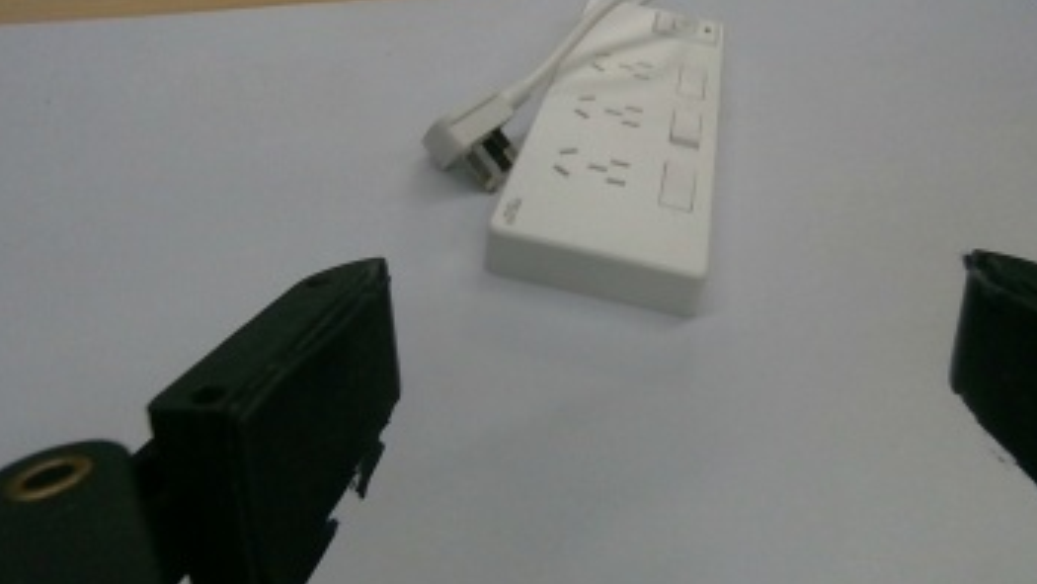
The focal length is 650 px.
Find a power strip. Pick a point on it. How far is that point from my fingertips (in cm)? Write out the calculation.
Where the fingertips would meet: pixel (662, 289), depth ≈ 11.4 cm
Power strip: pixel (599, 223), depth ≈ 25.4 cm
Forward = object depth - fingertip depth = 25.4 - 11.4 = 14.0 cm
Right of the fingertips ≈ -1.3 cm
Down from the fingertips ≈ -1.6 cm
Straight-line distance = √(forward² + right² + down²) = √(14.0² + (-1.3)² + (-1.6)²) = 14.2 cm
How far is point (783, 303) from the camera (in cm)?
27.2
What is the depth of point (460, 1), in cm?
41.6
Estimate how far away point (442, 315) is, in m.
0.242
